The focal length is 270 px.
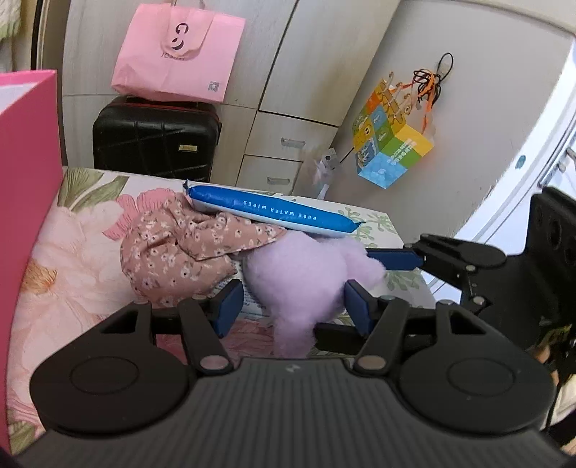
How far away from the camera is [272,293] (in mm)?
142

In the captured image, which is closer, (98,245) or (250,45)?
(98,245)

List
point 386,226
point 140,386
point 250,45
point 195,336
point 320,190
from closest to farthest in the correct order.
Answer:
point 140,386 < point 195,336 < point 386,226 < point 250,45 < point 320,190

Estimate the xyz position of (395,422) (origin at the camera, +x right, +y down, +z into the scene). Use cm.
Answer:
(2.1, 4.0, 4.0)

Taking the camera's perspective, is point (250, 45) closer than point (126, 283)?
No

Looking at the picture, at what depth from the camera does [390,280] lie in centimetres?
26.1

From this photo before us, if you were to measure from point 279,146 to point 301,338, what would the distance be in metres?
0.938

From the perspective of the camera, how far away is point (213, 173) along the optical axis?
0.998 metres

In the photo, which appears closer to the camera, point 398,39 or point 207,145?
point 207,145

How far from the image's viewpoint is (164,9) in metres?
0.474

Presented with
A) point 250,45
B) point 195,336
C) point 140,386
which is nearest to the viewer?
point 140,386

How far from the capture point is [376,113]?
68.4cm

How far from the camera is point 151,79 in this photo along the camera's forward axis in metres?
0.538

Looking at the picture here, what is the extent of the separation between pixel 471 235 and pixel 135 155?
86.0 centimetres

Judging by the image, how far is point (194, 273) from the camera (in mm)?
131

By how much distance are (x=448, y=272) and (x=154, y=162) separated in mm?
683

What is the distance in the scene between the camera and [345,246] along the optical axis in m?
0.184

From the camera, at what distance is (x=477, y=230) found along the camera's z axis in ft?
1.741

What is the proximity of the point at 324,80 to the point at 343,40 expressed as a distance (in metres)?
0.163

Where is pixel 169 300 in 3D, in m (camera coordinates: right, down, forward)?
(-0.062, 0.040, 0.122)

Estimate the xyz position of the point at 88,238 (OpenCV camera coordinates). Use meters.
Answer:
(-0.158, 0.013, 0.165)

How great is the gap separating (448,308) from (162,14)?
79.8 centimetres

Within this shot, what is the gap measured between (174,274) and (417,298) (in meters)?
0.239
